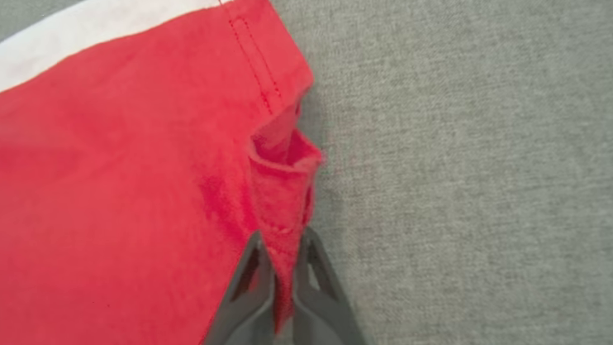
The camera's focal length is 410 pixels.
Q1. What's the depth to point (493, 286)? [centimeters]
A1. Approximately 11.5 cm.

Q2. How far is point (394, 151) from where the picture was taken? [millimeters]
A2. Approximately 136 mm.

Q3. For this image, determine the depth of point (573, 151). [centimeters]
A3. Approximately 12.7 cm.

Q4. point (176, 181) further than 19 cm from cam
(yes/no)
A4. No.

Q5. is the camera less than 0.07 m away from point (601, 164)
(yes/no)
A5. No.

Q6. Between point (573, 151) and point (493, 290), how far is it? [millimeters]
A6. Approximately 48 mm.

